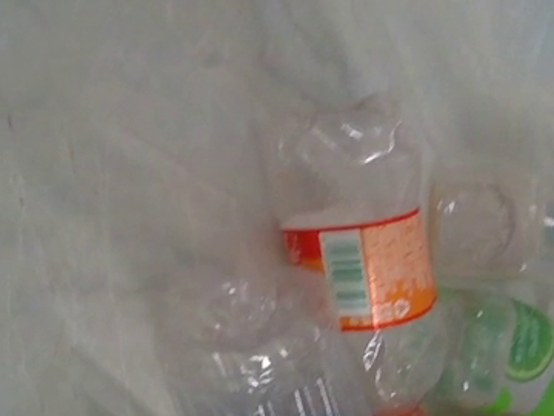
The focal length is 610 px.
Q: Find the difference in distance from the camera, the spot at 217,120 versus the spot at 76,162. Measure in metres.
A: Looks like 0.037m.
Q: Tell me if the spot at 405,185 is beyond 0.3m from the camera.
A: No.
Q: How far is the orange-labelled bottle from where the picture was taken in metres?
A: About 0.226m from the camera.
